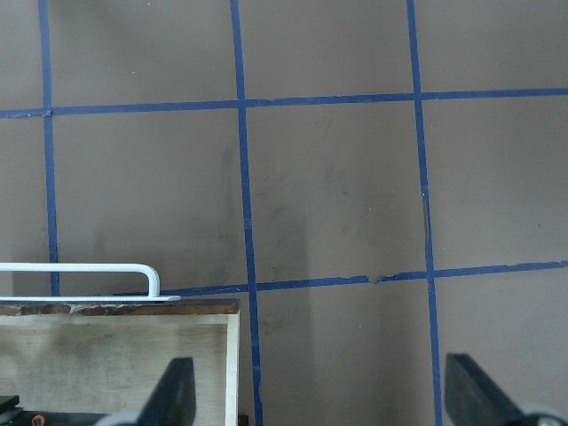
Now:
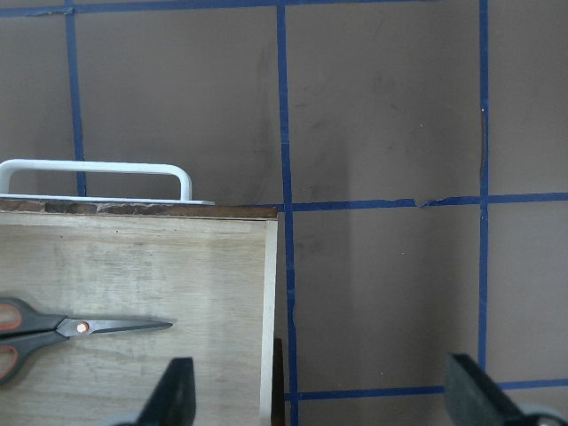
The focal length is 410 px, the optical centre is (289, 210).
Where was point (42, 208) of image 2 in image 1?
[18, 311]
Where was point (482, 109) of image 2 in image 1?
[423, 194]
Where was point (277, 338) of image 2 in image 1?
[244, 416]
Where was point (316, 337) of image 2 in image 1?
[282, 412]
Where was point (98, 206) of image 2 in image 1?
[72, 308]
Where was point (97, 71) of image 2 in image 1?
[73, 167]
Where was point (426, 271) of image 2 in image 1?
[382, 342]
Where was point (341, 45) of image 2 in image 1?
[296, 141]
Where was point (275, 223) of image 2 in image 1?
[236, 315]
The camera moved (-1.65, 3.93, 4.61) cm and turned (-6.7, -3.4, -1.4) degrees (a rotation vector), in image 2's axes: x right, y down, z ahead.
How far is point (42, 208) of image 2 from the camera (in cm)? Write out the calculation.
Match in image 1: (18, 311)
Lens distortion: small
Corrected for the turn = (18, 311) rotated by (6.7, 3.4, 1.4) degrees = (55, 253)
Parallax in y = 253 - 208 = 45 px
Pixels from centre = 253 - 210 = 43 px
Depth = (focal length * move down - pixels from centre * move ahead) / parallax = (410 * 3.93 - 43 * 4.61) / 45 = (1611.3 - 198.23) / 45 = 1413.07 / 45 = 31.4 cm
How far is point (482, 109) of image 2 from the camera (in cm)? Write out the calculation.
Match in image 1: (423, 194)
Lens distortion: small
Corrected for the turn = (423, 194) rotated by (6.7, 3.4, 1.4) degrees = (453, 148)
Parallax in y = 148 - 109 = 39 px
Pixels from centre = 148 - 210 = -62 px
Depth = (focal length * move down - pixels from centre * move ahead) / parallax = (410 * 3.93 - (-62) * 4.61) / 39 = (1611.3 - (-285.82)) / 39 = 1897.12 / 39 = 48.6 cm
